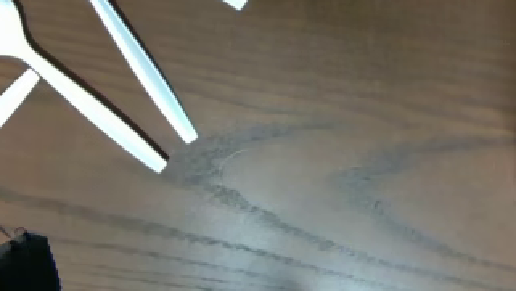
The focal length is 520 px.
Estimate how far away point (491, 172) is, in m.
0.287
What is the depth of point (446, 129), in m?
0.287
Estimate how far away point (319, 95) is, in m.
0.288
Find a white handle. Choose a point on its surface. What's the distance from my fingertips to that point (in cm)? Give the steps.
Where the fingertips would meet: at (286, 264), depth ≈ 9.5 cm
White handle: at (82, 100), depth ≈ 29.1 cm
Ahead = object depth − fingertip depth = 29.1 − 9.5 = 19.6 cm
Right of the fingertips ≈ -11.6 cm
Down from the fingertips ≈ -2.2 cm
Total distance = √(ahead² + right² + down²) = √(19.6² + (-11.6)² + (-2.2)²) = 22.9 cm
